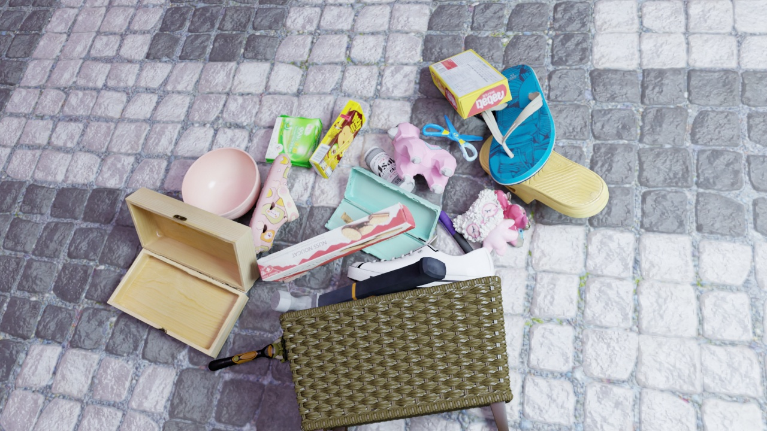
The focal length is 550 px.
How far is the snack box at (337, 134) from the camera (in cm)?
106.4
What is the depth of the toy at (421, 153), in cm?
100.2
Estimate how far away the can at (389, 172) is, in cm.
102.4
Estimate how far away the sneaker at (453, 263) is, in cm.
91.1
